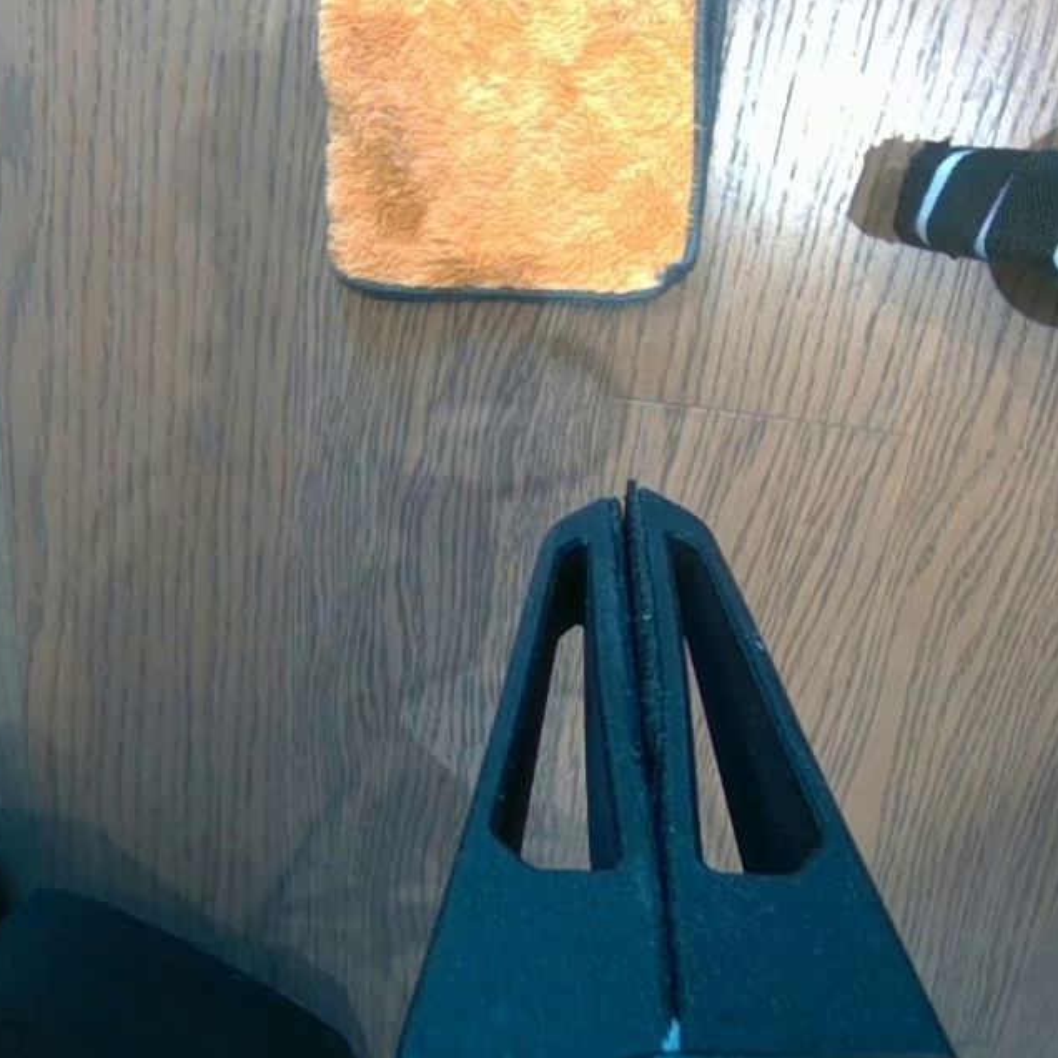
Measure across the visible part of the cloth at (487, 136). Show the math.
True size ≈ 13.4 cm
Edge pixels: (328, 136), (707, 136)
Size in the image = 707 − 328 = 379 px
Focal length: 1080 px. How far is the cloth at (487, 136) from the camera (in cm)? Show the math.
Depth = focal length × true size / size in the image = 1080 × 13.4 / 379 = 38.2 cm
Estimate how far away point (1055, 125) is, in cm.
37.0
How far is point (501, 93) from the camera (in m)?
0.37
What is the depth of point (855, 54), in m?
0.37
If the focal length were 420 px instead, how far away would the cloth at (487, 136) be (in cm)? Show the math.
Depth = focal length × true size / size in the image = 420 × 13.4 / 379 = 14.8 cm
